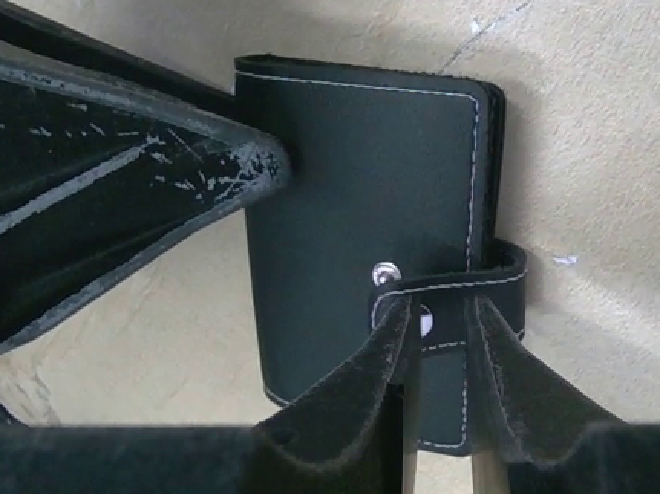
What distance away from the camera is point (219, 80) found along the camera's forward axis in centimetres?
20.5

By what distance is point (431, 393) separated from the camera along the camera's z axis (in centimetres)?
17.3

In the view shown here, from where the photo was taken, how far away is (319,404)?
0.088 metres

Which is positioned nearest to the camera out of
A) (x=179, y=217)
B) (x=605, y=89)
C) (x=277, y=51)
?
(x=605, y=89)

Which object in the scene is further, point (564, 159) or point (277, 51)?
point (277, 51)

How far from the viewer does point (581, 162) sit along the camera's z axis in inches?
5.98

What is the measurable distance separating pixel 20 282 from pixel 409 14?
107 millimetres

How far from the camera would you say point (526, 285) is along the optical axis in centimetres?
17.2

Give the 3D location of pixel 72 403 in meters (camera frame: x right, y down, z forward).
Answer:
(-0.113, 0.070, 0.322)

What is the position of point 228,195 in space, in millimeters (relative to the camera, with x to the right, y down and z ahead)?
(-24, -13, 168)

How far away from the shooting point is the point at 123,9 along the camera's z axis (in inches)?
8.53

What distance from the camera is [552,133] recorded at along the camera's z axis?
153 millimetres

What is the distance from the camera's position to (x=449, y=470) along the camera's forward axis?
21.2 centimetres

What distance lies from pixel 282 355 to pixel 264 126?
0.070 meters

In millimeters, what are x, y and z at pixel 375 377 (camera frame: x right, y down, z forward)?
(7, 19, 97)

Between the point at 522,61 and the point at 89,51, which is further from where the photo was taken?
the point at 89,51

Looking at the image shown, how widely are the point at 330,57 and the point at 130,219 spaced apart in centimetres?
6.6

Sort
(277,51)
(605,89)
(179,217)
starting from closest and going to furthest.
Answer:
(605,89) < (179,217) < (277,51)

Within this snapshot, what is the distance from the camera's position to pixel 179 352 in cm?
26.6

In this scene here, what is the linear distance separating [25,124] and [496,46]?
0.335 feet

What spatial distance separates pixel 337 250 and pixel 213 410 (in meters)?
0.117

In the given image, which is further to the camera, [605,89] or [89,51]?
[89,51]

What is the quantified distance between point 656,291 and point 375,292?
70 mm
